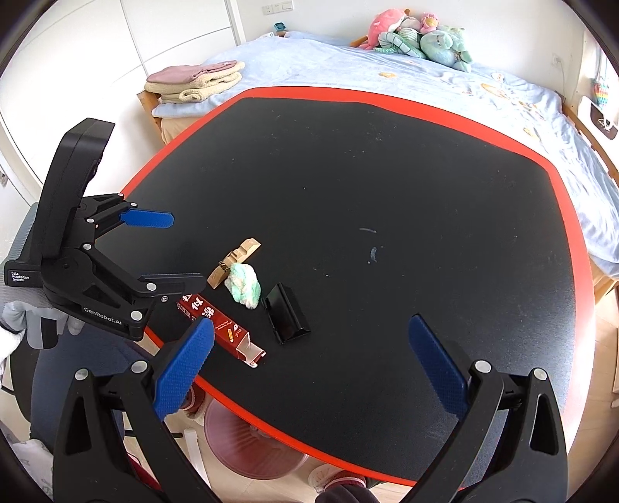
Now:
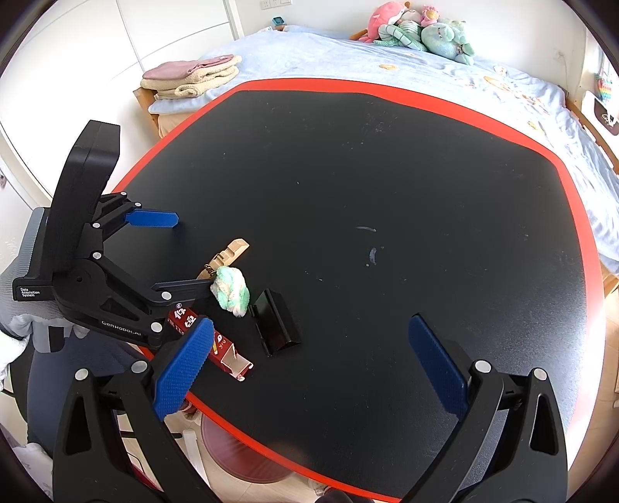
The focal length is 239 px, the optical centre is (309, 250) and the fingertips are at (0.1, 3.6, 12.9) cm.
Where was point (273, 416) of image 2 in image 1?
[285, 401]
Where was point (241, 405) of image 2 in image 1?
[255, 391]
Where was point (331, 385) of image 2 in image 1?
[339, 370]
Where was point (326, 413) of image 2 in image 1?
[335, 397]
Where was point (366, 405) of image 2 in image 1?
[371, 390]
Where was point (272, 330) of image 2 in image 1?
[282, 320]
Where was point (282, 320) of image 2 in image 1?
[294, 311]
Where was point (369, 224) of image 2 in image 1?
[370, 226]
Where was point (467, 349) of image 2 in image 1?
[464, 346]
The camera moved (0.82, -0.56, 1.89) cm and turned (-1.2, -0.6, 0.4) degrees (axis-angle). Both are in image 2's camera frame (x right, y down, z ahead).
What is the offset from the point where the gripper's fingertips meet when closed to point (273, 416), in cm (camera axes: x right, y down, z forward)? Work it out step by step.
Match in image 1: (285, 401)
Lens distortion: too large to triangulate
Depth by eye ~ 12.6 cm
Right of the camera ~ -2.3 cm
Down from the camera ~ 10.7 cm
Offset = (right, down, depth) - fingertips = (-2.3, 10.7, 12.6) - (0.1, 3.6, 12.9) = (-2.4, 7.1, -0.3) cm
Between the fingers? no
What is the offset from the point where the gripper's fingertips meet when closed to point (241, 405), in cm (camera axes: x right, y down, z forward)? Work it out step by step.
Match in image 1: (255, 391)
Lens distortion: too large to triangulate
Depth by eye ~ 13.1 cm
Right of the camera ~ -4.5 cm
Down from the camera ~ 10.4 cm
Offset = (right, down, depth) - fingertips = (-4.5, 10.4, 13.1) - (0.1, 3.6, 12.9) = (-4.6, 6.8, 0.2) cm
Between the fingers? no
